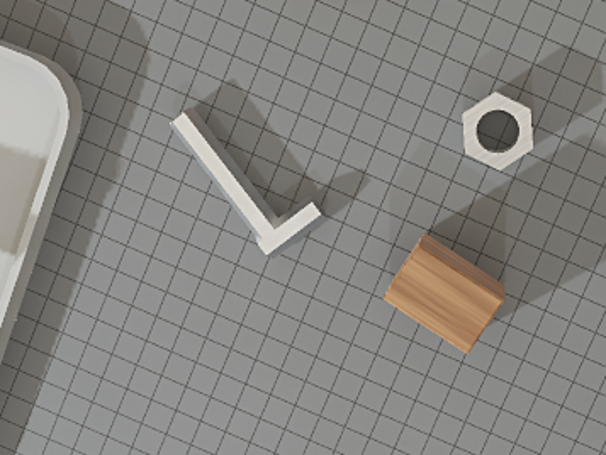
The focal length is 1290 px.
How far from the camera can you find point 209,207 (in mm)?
387

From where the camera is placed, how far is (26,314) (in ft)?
1.312

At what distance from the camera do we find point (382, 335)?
0.384 m

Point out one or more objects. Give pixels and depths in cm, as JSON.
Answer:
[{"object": "block", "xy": [445, 294], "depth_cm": 35.5}, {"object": "hex key", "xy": [243, 190], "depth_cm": 37.7}, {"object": "nut", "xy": [493, 155], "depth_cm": 36.2}]

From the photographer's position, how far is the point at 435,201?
376 millimetres

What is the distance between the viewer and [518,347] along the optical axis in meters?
0.378
